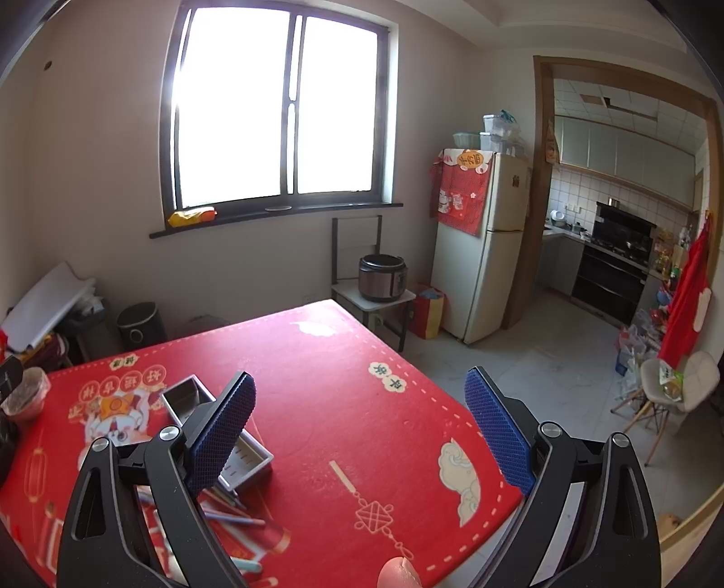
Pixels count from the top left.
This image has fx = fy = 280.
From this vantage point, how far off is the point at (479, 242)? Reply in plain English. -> Approximately 5.4 ft.
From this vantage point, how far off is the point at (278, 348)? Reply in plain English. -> Approximately 2.3 ft.
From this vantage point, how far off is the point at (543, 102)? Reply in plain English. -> Approximately 4.2 ft.
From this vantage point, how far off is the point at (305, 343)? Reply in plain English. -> Approximately 2.4 ft.
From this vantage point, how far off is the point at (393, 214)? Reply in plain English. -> Approximately 6.1 ft.
